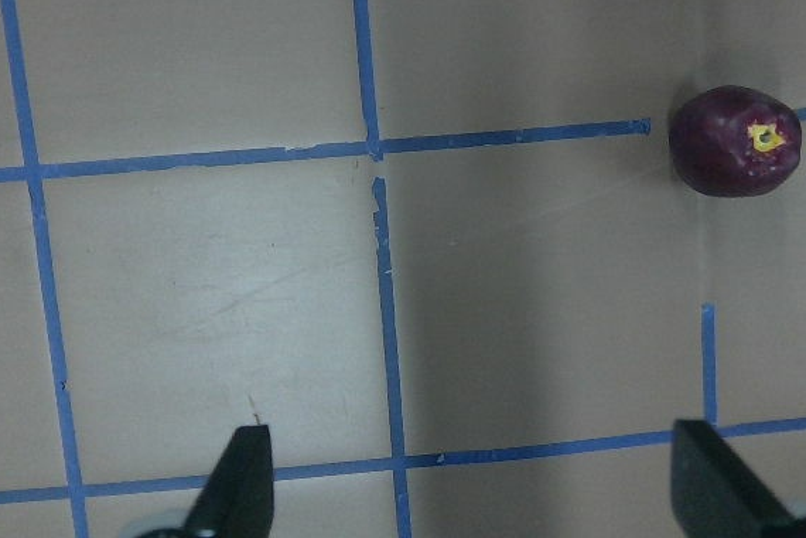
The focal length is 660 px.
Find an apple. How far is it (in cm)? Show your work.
Pixel: (736, 140)
Edges: (735, 87), (735, 197)
Span in the image = 197 − 87 = 110 px
Actual span ≈ 7.1 cm
Distance from the camera = focal length × actual span / span in the image = 660 × 7.1 / 110 = 42.6 cm
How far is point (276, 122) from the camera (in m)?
0.461
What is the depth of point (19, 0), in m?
0.444
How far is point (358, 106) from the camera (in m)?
0.462
